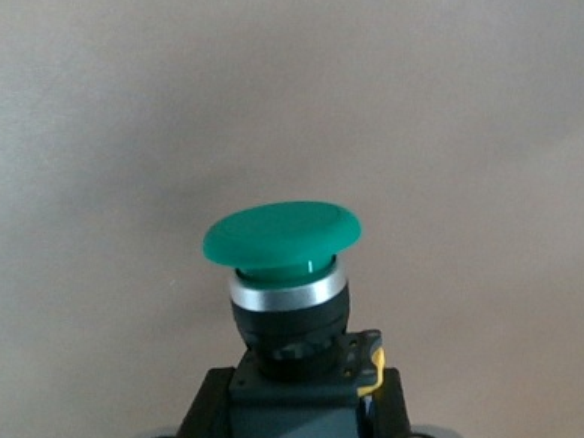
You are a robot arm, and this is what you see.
Do you think the spot at (354, 285) or the spot at (306, 405) is closer to the camera?
=> the spot at (306, 405)
Tell me: the spot at (554, 328) or the spot at (234, 423), which is nearer the camera?
=> the spot at (234, 423)
Work out how far the spot at (414, 161) is from the camera's viewpoint.
=> 28.7 centimeters
Give me the depth of the spot at (446, 318).
=> 32.9 centimeters
